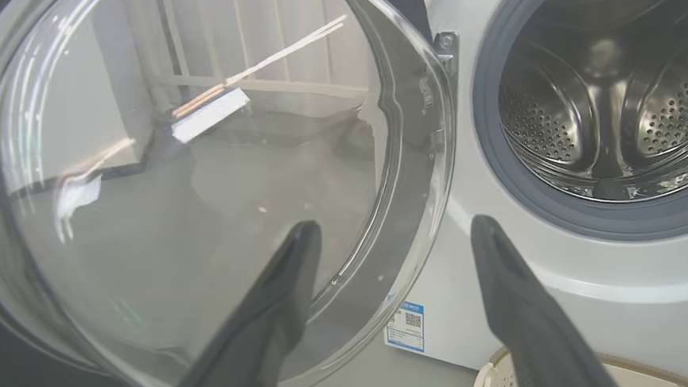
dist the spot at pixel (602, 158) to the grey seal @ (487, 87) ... 0.443 meters
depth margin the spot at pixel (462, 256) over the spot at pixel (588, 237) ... 0.073 meters
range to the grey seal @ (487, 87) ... 0.424 meters
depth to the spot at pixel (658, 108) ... 0.615 meters
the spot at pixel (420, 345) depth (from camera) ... 0.639 meters
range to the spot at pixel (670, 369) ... 0.441 meters
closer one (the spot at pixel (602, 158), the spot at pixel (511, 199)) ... the spot at pixel (511, 199)
